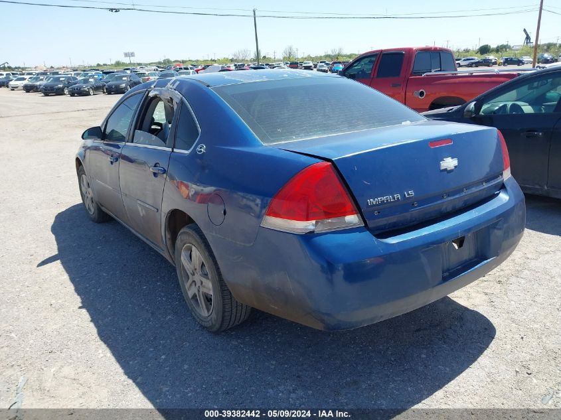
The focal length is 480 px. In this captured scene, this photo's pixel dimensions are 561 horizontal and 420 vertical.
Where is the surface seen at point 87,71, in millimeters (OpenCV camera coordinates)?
(-22623, -16170, 56219)

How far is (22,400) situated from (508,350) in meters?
2.80

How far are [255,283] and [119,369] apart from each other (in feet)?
3.44

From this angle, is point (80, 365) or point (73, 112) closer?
point (80, 365)

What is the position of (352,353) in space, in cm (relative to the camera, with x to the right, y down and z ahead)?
(44, 88, 293)

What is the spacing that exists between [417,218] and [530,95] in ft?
12.4

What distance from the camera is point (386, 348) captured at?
9.71 ft

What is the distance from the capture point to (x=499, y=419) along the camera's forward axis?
232 centimetres

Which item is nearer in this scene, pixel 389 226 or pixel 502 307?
pixel 389 226

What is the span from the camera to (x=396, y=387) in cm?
260

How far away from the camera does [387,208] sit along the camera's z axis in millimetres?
2455

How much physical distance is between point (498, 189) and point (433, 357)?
1.14 meters

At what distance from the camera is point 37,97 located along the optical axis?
37500mm

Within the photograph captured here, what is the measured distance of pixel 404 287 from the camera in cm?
242

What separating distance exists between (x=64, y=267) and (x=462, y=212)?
357 cm

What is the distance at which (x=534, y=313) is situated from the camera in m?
3.25

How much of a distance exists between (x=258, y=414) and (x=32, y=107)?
29.0m

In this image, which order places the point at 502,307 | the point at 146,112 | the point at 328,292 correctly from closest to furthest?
the point at 328,292 → the point at 502,307 → the point at 146,112

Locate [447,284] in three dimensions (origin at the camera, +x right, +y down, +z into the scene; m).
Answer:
(0.90, 0.41, 2.59)

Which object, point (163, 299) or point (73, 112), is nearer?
point (163, 299)

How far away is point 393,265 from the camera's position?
7.79 feet

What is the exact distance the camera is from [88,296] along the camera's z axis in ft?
12.7

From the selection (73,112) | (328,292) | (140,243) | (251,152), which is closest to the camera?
(328,292)
